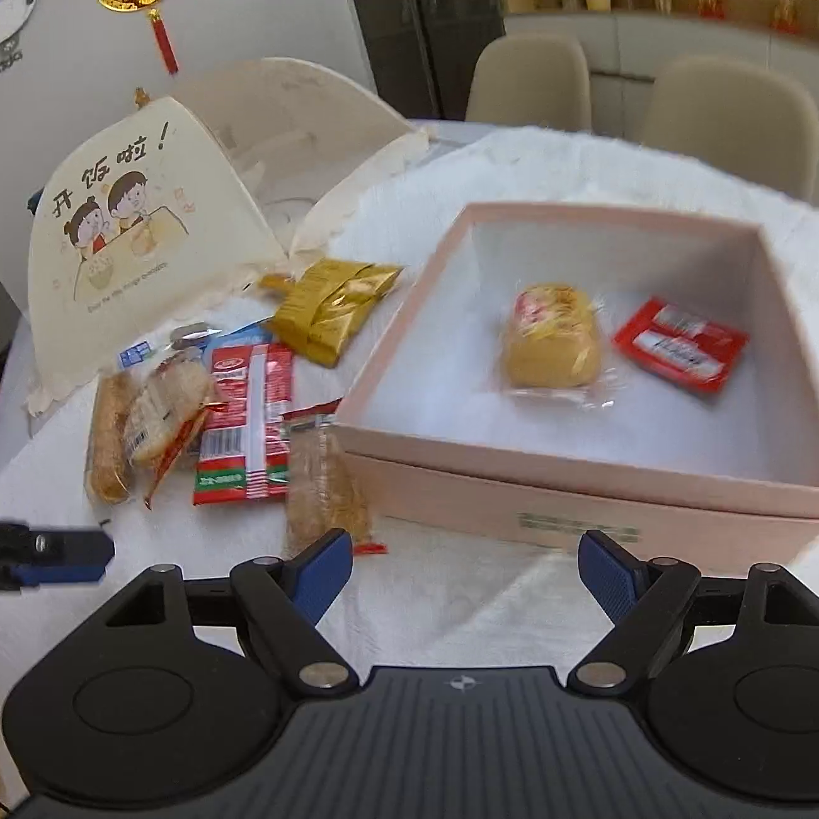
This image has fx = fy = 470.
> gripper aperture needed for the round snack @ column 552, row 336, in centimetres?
about 5.3 centimetres
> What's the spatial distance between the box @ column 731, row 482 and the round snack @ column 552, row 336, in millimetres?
about 137 millimetres
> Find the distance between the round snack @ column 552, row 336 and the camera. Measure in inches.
about 9.9 inches
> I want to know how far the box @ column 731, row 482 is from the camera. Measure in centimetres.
about 13.9 centimetres
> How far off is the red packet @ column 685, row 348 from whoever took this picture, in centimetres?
about 26.1 centimetres
